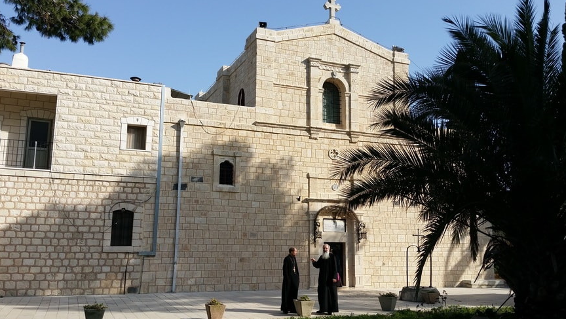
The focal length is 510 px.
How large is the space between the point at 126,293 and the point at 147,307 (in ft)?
11.3

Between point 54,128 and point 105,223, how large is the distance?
3.37 m

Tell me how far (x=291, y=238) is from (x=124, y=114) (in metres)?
6.58

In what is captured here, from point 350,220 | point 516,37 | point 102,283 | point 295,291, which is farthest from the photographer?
point 350,220

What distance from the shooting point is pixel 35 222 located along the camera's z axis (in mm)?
14302

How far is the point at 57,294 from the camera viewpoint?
559 inches

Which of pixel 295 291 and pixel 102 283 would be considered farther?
pixel 102 283

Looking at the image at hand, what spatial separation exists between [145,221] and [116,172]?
5.54 feet

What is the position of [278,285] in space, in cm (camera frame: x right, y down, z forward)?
(-16, 402, 1645)

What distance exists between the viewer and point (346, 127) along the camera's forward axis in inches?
726

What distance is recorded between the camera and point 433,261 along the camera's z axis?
1886 centimetres

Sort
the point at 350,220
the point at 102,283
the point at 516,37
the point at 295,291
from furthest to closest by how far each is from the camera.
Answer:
1. the point at 350,220
2. the point at 102,283
3. the point at 295,291
4. the point at 516,37

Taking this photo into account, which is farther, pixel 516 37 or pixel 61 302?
pixel 61 302

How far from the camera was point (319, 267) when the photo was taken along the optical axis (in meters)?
11.2

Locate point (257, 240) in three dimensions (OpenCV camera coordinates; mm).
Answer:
(-829, 2583, 16502)

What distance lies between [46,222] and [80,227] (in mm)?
924

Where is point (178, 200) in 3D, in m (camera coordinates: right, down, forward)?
(-3.19, 1.26, 15.72)

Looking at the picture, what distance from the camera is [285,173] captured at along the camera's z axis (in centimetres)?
1730

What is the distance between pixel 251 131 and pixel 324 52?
422 cm

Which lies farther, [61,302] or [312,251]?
[312,251]

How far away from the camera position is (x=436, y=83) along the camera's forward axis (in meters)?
7.64

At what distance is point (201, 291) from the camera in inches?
612

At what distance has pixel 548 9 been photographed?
304 inches
